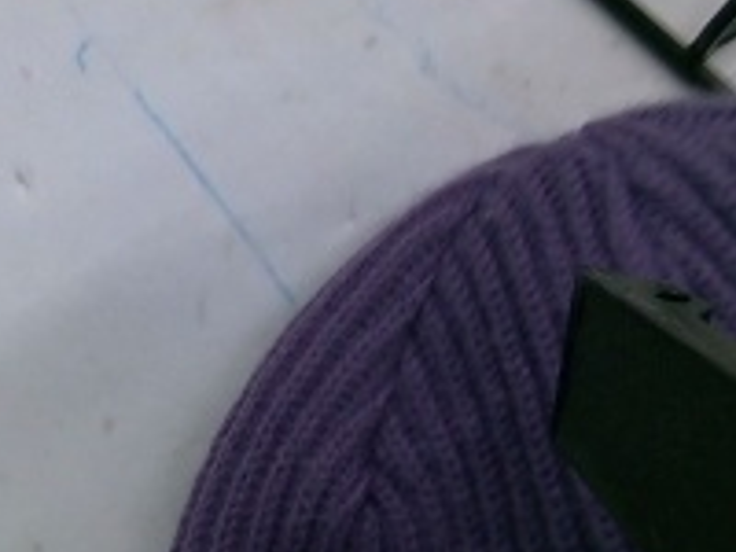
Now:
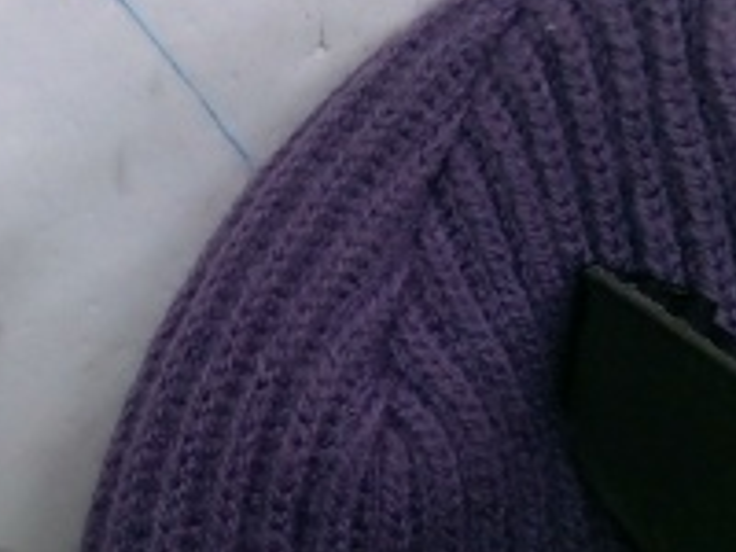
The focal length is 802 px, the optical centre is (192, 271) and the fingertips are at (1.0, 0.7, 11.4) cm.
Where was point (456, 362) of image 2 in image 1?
[419, 457]
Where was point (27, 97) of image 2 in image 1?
[136, 253]
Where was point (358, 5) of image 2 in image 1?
[379, 188]
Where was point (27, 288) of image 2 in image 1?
[132, 394]
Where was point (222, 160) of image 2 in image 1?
[275, 303]
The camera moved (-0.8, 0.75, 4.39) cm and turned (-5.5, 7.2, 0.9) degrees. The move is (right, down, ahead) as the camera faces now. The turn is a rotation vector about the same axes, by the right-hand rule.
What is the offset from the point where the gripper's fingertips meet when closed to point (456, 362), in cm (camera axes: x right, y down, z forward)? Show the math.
Same point in image 1: (419, 457)
Lens distortion: small
Corrected for the turn = (419, 457) rotated by (5.5, -7.2, -0.9) degrees = (313, 371)
Parallax in x = 313 - 456 = -143 px
Pixels from centre = 313 - 192 = 121 px
Depth = (focal length · move right - pixels from centre · move ahead) / parallax = (802 · (-0.8) - 121 · 4.39) / (-143) = (-641.6 - 531.19) / (-143) = -1172.79 / (-143) = 8.2 cm
Right of the camera = (x - centre x) · depth / focal length = (456 - 192) · 8.2 / 802 = 2.7 cm
Down from the camera = (y - centre y) · depth / focal length = (362 - 271) · 8.2 / 802 = 0.9 cm
Offset = (right, down, depth) - fingertips = (2.7, 0.9, 8.2) - (1.0, 0.7, 11.4) = (1.7, 0.2, -3.2) cm
Between the fingers? maybe
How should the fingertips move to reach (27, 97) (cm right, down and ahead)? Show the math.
Same point in image 1: (136, 253)
Lens distortion: small
Corrected for the turn = (136, 253) rotated by (5.5, -7.2, -0.9) degrees = (32, 176)
Parallax in y = 176 - 97 = 79 px
Pixels from centre = 176 - 271 = -95 px
Depth = (focal length · move down - pixels from centre · move ahead) / parallax = (802 · 0.75 - (-95) · 4.39) / 79 = (601.5 - (-417.05)) / 79 = 1018.55 / 79 = 12.9 cm
Right of the camera = (x - centre x) · depth / focal length = (27 - 192) · 12.9 / 802 = -2.7 cm
Down from the camera = (y - centre y) · depth / focal length = (97 - 271) · 12.9 / 802 = -2.8 cm
Offset = (right, down, depth) - fingertips = (-2.7, -2.8, 12.9) - (1.0, 0.7, 11.4) = (-3.7, -3.5, 1.5) cm
Between the fingers? no
